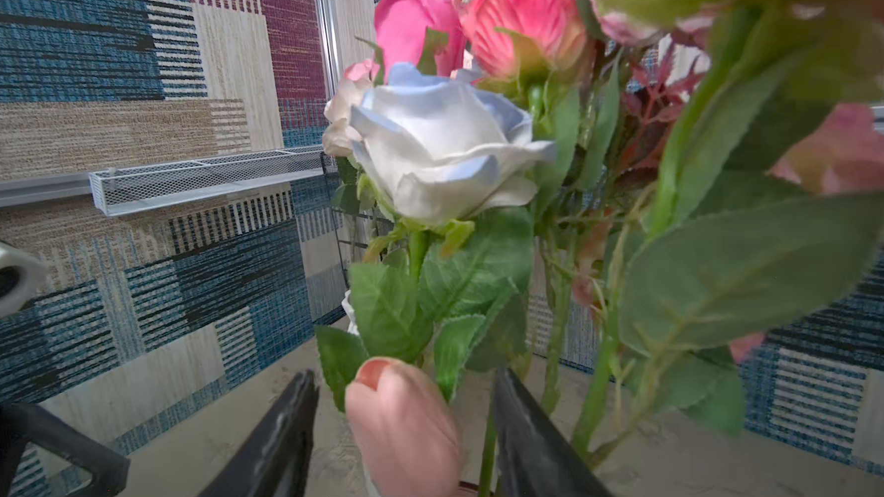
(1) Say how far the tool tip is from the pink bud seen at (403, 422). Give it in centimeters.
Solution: 1.8 cm
